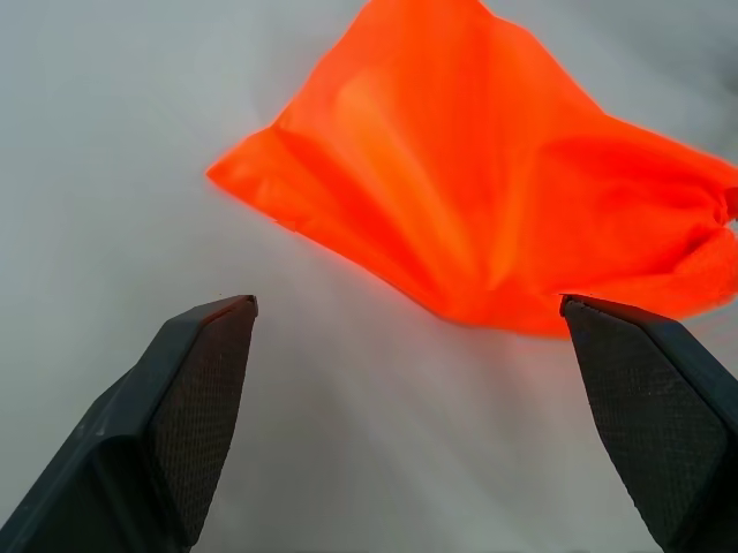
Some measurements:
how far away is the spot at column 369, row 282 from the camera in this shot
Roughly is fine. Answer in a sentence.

The spot at column 369, row 282 lies at roughly 15 cm from the camera.

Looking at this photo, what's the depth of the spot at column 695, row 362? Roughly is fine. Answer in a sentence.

The photo places the spot at column 695, row 362 at a depth of 7 cm.

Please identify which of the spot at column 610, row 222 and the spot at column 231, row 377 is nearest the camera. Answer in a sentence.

In the depth comparison of the spot at column 610, row 222 and the spot at column 231, row 377, the closer one is the spot at column 231, row 377.

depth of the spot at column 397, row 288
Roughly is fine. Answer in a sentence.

The depth of the spot at column 397, row 288 is 15 cm.

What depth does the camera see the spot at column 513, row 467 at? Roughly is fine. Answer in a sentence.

The spot at column 513, row 467 lies at roughly 12 cm from the camera.

